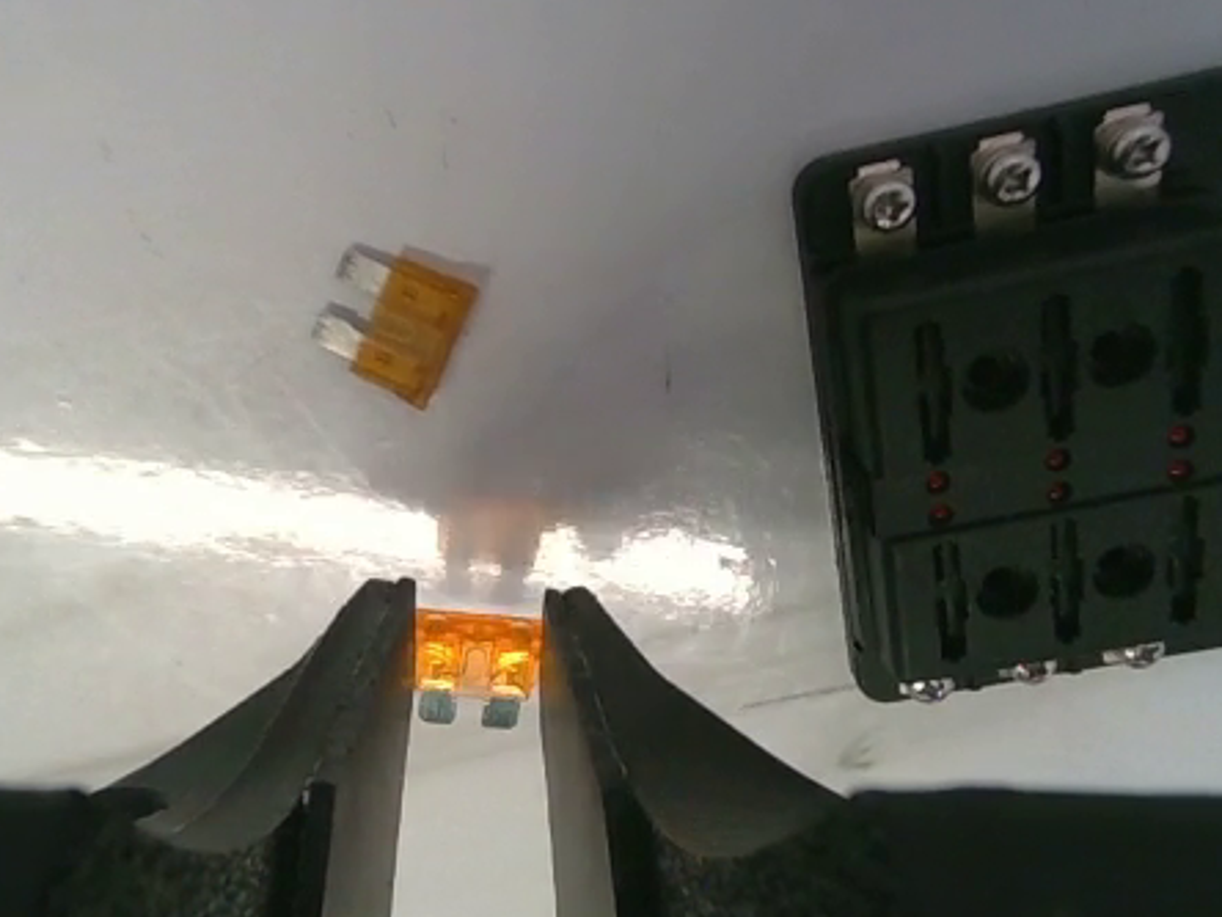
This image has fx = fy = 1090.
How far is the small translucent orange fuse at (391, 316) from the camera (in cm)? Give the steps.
Real size: about 1.9 cm
Edges: (362, 375), (420, 260)
Size in the image = sqrt((420 - 362)^2 + (375 - 260)^2) = 129 px
Distance from the camera = focal length * real size / size in the image = 1090 * 1.9 / 129 = 16.1 cm
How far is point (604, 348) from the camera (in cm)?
15.4
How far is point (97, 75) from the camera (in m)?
0.142
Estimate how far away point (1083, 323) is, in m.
0.130
